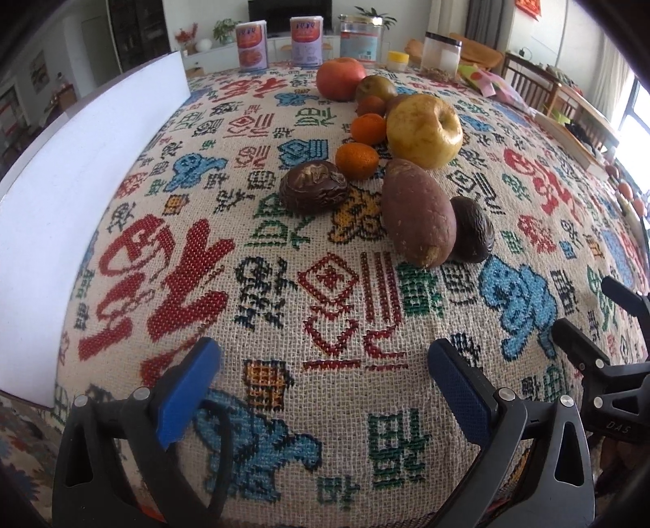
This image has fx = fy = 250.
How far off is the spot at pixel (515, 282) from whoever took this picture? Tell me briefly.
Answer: Around 12.8cm.
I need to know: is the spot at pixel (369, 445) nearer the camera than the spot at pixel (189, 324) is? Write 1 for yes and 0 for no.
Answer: 1
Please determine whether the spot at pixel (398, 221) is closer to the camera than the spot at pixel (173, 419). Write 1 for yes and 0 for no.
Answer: 0
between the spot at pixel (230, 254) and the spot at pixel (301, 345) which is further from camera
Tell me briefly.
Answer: The spot at pixel (230, 254), by depth.
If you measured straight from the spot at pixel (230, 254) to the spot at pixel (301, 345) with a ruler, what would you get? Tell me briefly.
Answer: Around 6.8cm.
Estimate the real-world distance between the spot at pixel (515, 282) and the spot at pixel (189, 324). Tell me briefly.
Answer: Approximately 19.8cm.
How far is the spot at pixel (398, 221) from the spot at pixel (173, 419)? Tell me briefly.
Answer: roughly 12.4cm
